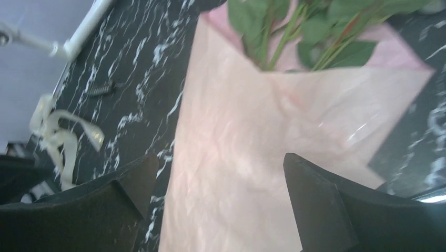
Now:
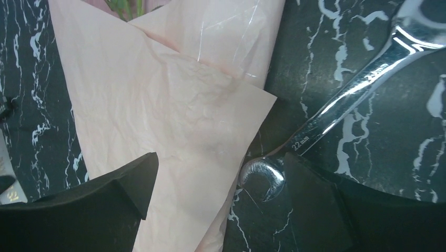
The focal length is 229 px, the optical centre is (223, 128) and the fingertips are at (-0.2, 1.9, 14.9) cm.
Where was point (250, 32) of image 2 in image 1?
[371, 124]
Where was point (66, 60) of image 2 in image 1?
[192, 78]
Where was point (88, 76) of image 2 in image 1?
[207, 98]
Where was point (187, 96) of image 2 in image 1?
[299, 149]
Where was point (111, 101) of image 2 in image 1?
[221, 124]
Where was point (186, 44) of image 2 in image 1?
[313, 110]
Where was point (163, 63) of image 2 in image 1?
[286, 116]
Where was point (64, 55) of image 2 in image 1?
[193, 75]
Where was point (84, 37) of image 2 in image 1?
[218, 68]
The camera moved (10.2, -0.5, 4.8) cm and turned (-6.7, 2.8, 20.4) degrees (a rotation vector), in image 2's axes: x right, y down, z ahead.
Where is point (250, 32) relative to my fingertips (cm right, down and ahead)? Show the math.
In image 1: (371, 124)
Lens distortion: small
With the camera's turn undone = (371, 124) rotated by (6.7, -2.8, -20.4) degrees = (344, 49)
Disparity in x = 344 - 250 = 94 px
Pixels from centre = 344 - 223 = 121 px
Depth = (focal length * move right - pixels from centre * move ahead) / disparity = (229 * 10.2 - 121 * 4.8) / 94 = (2335.8 - 580.8) / 94 = 1755 / 94 = 18.7 cm
Right of the camera = (x - centre x) * depth / focal length = (250 - 223) * 18.7 / 229 = 2.2 cm
Down from the camera = (y - centre y) * depth / focal length = (32 - 128) * 18.7 / 229 = -7.8 cm
Offset = (right, down, depth) - fingertips = (2.2, -7.8, 18.7) - (-0.2, 1.9, 14.9) = (2.4, -9.7, 3.8) cm
Between the fingers? no
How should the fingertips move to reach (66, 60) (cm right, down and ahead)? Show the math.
In image 1: (192, 78)
Lens distortion: small
With the camera's turn undone = (192, 78) rotated by (6.7, -2.8, -20.4) degrees = (159, 66)
Disparity in x = 159 - 66 = 93 px
Pixels from centre = 159 - 223 = -64 px
Depth = (focal length * move right - pixels from centre * move ahead) / disparity = (229 * 10.2 - (-64) * 4.8) / 93 = (2335.8 - (-307.2)) / 93 = 2643 / 93 = 28.4 cm
Right of the camera: about -19.7 cm
Down from the camera: about -8.6 cm
Offset = (right, down, depth) - fingertips = (-19.7, -8.6, 28.4) - (-0.2, 1.9, 14.9) = (-19.5, -10.5, 13.5) cm
Between the fingers? no
